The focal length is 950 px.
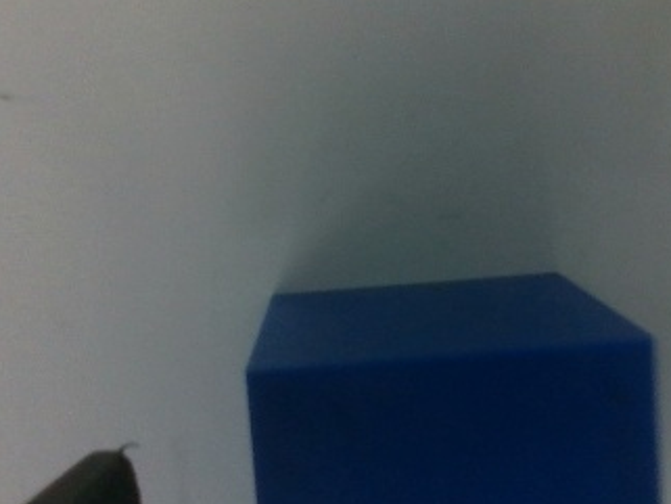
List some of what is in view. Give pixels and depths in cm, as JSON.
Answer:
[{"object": "blue cube", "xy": [452, 459], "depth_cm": 12.3}]

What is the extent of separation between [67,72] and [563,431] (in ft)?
0.32

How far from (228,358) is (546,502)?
2.53 inches

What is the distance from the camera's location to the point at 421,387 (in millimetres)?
122

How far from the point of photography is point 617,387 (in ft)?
0.41

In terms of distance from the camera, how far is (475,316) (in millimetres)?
142

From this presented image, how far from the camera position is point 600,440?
4.92 inches

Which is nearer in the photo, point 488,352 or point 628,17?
point 488,352

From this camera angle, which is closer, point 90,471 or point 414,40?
point 90,471

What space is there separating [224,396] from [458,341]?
5.5cm

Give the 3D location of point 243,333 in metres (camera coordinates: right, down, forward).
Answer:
(-0.016, 0.014, 0.166)

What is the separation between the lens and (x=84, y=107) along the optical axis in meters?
0.16

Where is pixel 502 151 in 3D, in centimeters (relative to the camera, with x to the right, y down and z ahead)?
(2.9, -1.8, 16.5)

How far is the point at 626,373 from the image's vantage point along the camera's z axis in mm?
126

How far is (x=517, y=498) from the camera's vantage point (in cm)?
12.4

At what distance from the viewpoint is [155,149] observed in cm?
16.2

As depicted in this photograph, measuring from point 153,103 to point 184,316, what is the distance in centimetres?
3.6
